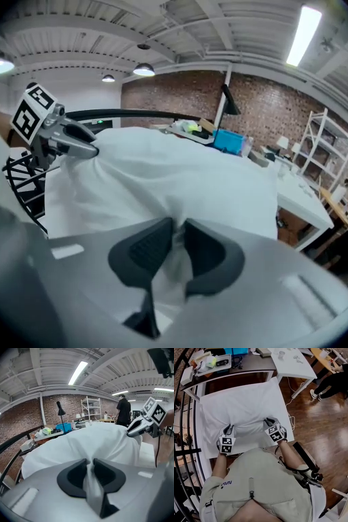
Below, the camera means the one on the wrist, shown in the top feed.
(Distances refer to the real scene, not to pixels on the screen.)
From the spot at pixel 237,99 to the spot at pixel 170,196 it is 2.99 m.
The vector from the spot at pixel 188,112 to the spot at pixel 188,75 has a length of 1.21 m.
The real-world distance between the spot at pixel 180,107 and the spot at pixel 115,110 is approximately 2.79 m.
